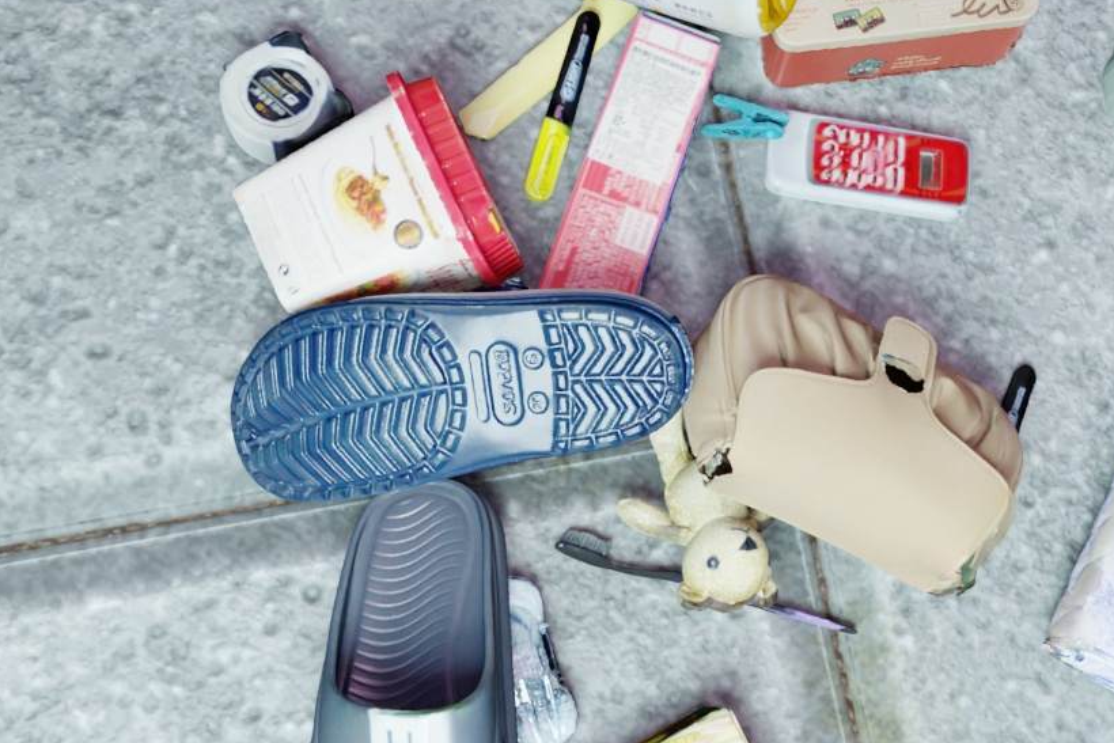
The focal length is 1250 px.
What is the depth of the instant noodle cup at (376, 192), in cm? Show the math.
Opposite edges: (262, 264), (476, 164)
Actual size ≈ 13.1 cm
Size in pixels = √((476 − 262)² + (264 − 164)²) = 236 px
Depth = focal length × actual size ÷ size in pixels = 1250 × 13.1 ÷ 236 = 69.4 cm
